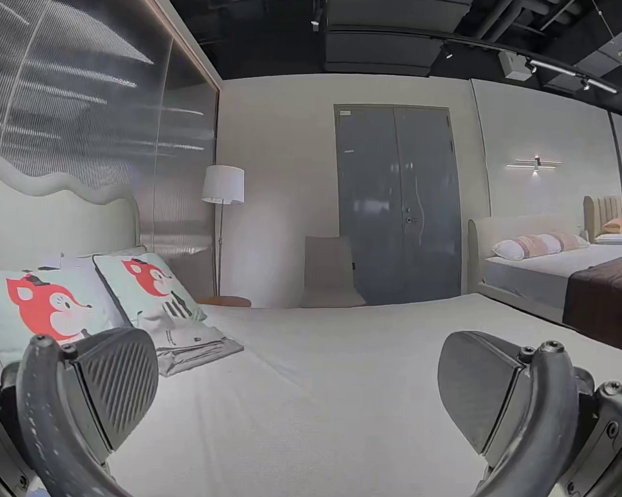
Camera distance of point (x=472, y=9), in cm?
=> Roughly 225.6 centimeters from the viewpoint.
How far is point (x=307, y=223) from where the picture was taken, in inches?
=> 116.2 inches or so.
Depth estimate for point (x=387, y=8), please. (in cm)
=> Roughly 168.4 centimeters.
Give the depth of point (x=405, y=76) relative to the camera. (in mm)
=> About 2799 millimeters from the camera.
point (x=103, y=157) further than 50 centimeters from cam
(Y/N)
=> Y.
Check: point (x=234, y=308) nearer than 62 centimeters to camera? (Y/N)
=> N.
